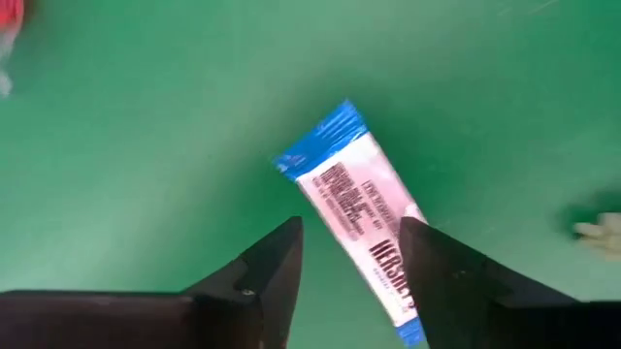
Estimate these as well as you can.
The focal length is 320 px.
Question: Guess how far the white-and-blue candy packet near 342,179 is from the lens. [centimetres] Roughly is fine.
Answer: 11 centimetres

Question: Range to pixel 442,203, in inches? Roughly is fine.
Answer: 5 inches

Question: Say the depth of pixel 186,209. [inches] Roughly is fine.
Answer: 5 inches

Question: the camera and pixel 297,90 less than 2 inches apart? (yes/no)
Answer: no

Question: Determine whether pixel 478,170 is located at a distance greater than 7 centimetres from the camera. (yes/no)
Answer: yes

